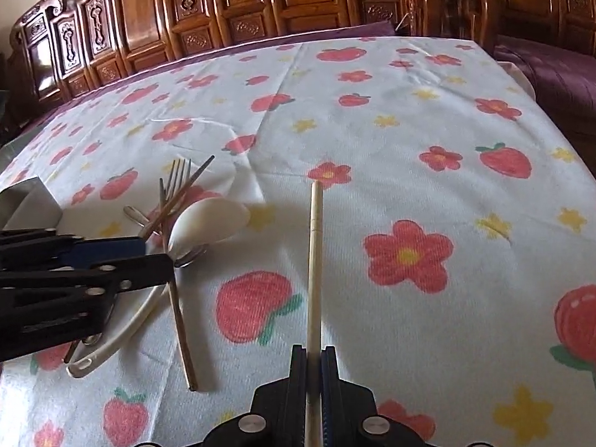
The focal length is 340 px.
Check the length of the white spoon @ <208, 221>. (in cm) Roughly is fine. approximately 6 cm
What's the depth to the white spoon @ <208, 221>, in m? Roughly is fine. approximately 0.22 m
